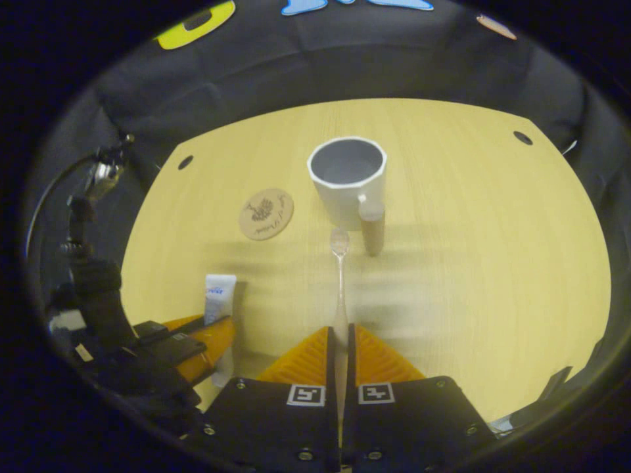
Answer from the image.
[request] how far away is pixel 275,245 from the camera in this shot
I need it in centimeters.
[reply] approximately 30.3 cm
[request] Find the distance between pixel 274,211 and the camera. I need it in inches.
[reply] approximately 12.8 in
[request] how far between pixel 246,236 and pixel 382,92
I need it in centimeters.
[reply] approximately 52.3 cm
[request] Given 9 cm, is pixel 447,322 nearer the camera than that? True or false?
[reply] false
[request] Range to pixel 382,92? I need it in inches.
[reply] approximately 16.4 in
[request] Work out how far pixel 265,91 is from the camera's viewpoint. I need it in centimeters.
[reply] approximately 46.1 cm
